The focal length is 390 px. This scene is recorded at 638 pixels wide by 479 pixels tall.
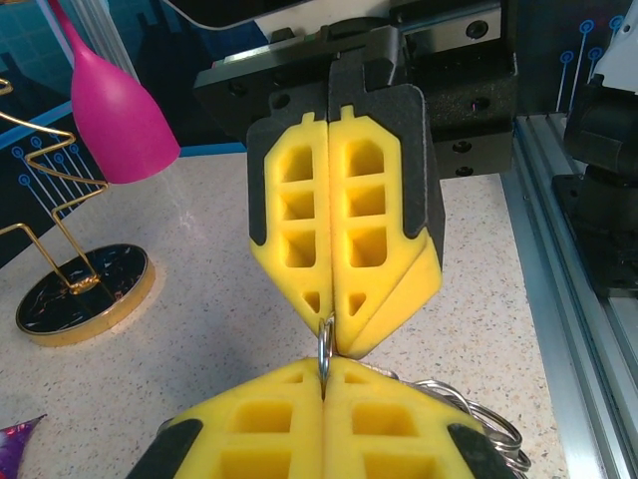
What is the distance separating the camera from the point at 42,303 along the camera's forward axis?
0.449 m

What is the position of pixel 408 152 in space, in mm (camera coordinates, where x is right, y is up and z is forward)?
(22, 22, 96)

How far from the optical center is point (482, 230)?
1.434ft

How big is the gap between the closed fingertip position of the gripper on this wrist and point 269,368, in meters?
0.268

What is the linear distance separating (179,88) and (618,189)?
0.739 meters

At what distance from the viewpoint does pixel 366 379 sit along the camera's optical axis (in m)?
0.080

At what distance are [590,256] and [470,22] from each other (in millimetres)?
345

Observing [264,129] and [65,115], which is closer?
[264,129]

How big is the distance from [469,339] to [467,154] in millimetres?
233

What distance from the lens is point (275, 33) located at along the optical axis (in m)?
0.130

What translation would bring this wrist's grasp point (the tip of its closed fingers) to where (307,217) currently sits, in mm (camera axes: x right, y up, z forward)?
(-5, 41, 20)

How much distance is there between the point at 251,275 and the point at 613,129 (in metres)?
0.372

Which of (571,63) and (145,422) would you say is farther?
(571,63)

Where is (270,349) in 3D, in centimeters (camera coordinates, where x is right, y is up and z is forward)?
(-4.5, -10.3, 36.1)

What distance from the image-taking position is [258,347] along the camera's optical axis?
0.366m

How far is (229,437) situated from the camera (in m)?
0.061

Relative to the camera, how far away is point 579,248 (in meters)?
0.383

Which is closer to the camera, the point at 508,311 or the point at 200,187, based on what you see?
the point at 508,311

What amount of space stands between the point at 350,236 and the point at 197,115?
2.595 feet

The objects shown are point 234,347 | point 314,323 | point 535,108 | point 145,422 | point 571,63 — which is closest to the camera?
point 314,323

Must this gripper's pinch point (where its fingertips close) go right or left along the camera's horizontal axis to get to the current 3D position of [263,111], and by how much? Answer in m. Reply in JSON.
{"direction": "left", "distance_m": 0.020}

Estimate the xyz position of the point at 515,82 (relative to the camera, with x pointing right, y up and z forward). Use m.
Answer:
(0.060, 0.048, 0.117)

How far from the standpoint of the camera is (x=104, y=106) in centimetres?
34.4

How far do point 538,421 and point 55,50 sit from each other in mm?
846

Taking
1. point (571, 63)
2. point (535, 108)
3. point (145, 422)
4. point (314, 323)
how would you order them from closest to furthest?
point (314, 323) < point (145, 422) < point (571, 63) < point (535, 108)

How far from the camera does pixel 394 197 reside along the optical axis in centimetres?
9.6

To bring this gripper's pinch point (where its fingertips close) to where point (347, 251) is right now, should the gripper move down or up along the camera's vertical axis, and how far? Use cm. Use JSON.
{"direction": "up", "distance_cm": 3.1}
